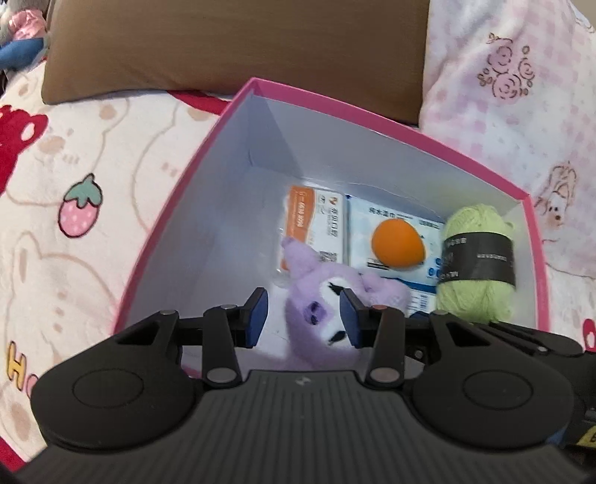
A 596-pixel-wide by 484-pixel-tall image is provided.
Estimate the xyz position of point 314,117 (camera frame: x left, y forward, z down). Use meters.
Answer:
(-0.011, 0.217, -0.093)

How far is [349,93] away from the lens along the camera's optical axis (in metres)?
0.303

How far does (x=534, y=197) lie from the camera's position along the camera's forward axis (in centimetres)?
24.4

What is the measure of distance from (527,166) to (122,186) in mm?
450

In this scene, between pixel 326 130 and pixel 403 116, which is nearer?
pixel 326 130

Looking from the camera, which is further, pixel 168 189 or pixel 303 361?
pixel 168 189

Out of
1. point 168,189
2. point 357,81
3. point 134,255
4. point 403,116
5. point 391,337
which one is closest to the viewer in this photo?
point 391,337

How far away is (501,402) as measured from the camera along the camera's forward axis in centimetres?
4.1

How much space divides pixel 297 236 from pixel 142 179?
0.590 feet

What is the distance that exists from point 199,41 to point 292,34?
10.9cm

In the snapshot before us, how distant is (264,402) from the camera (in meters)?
0.052

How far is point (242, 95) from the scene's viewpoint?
188mm

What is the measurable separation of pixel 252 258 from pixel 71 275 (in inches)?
7.14

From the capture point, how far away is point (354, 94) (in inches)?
11.95

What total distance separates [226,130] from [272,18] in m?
0.172

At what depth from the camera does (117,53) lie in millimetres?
248

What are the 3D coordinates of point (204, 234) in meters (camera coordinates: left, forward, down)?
(0.076, 0.209, 0.004)

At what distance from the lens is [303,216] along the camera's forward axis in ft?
0.773

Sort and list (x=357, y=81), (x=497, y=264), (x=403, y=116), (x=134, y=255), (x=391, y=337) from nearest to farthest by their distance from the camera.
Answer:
(x=391, y=337)
(x=497, y=264)
(x=134, y=255)
(x=357, y=81)
(x=403, y=116)

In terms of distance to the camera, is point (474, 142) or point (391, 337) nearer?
point (391, 337)

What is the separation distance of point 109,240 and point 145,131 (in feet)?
0.473

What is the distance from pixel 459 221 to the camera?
228mm

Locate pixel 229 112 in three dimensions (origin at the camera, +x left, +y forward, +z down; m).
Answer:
(0.051, 0.180, -0.082)
